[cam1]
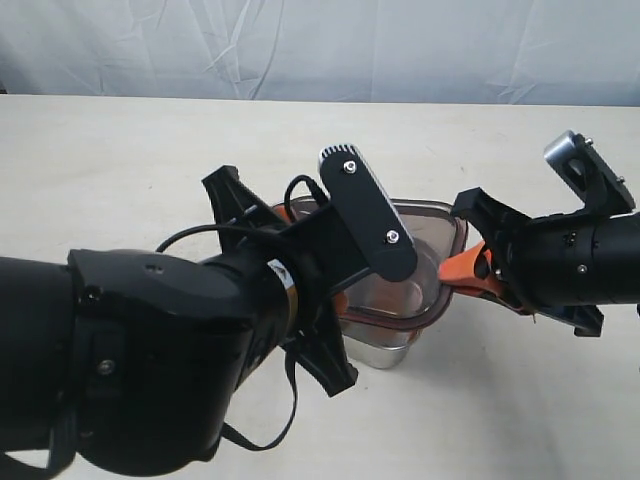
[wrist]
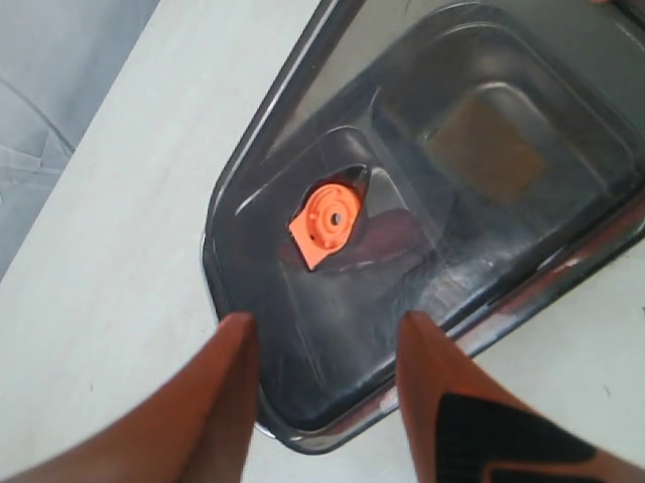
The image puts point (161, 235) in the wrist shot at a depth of 17.0 in.
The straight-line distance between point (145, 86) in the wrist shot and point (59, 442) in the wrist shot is 13.5 in.
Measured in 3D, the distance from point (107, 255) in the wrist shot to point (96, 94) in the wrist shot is 9.4 in.
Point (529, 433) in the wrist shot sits 2.7 in from the camera.
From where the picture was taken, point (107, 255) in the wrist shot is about 18.5 in away.
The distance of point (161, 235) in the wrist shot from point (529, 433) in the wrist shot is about 15.7 in.
